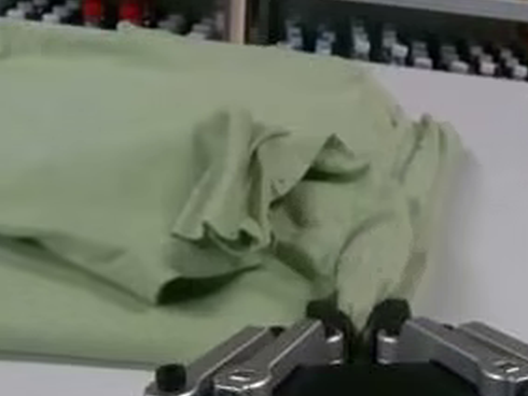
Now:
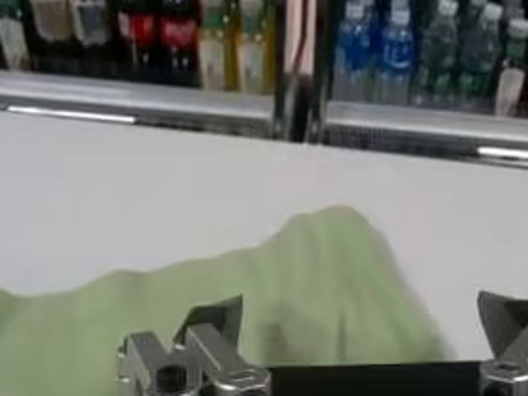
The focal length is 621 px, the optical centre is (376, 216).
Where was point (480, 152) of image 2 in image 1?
hidden
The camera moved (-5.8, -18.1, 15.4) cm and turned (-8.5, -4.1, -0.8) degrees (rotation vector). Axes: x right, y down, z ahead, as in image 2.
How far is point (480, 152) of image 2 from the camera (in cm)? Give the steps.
Same point in image 1: hidden, so can't triangulate
Estimated depth ≈ 113.7 cm
